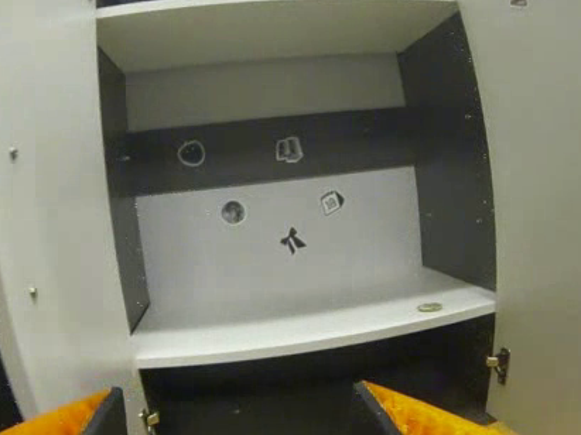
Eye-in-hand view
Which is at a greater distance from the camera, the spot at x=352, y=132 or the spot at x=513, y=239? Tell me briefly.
Farther: the spot at x=352, y=132
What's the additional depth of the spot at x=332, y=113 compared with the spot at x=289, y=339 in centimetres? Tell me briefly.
By about 23.1cm.
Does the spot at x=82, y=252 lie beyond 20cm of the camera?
Yes.
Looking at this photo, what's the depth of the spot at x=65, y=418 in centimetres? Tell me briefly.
11.9cm or so.
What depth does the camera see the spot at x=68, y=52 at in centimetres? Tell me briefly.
33.6cm, roughly.
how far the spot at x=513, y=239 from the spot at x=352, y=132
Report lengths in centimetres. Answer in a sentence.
It's about 35.4cm.
